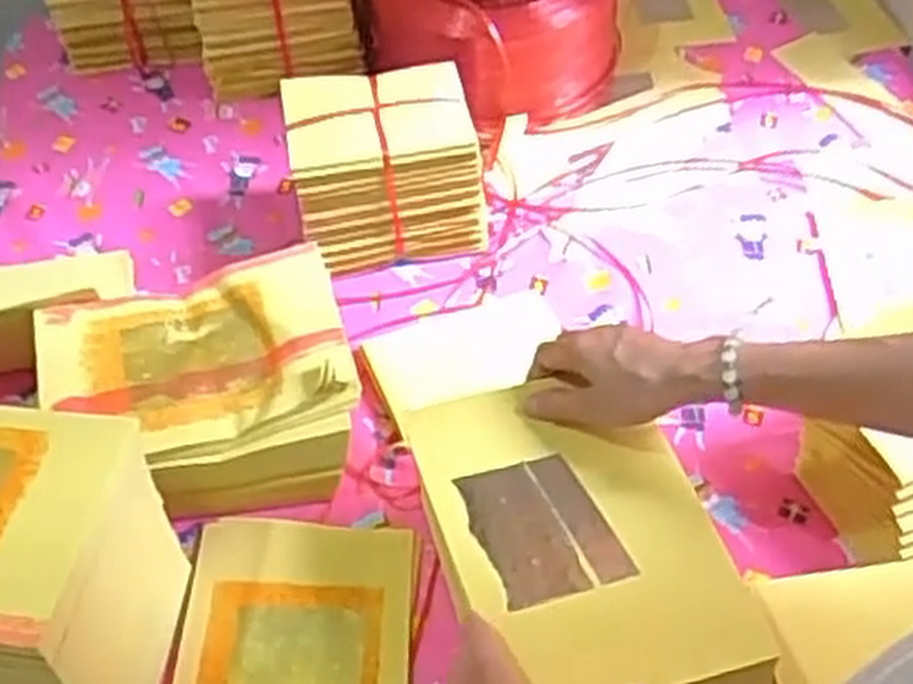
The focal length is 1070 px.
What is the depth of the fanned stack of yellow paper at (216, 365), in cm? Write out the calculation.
Edge pixels: (40, 405), (344, 329)
Real size ≈ 24.6 cm
Apparent size = √((344 - 40)² + (405 - 329)²) = 313 px
Distance = focal length × real size / apparent size = 1070 × 24.6 / 313 = 84.1 cm
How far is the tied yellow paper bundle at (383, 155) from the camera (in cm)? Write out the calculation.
Edge pixels: (359, 75), (392, 265)
Real size ≈ 17.7 cm
Apparent size = √((392 - 359)² + (265 - 75)²) = 193 px
Distance = focal length × real size / apparent size = 1070 × 17.7 / 193 = 98.1 cm
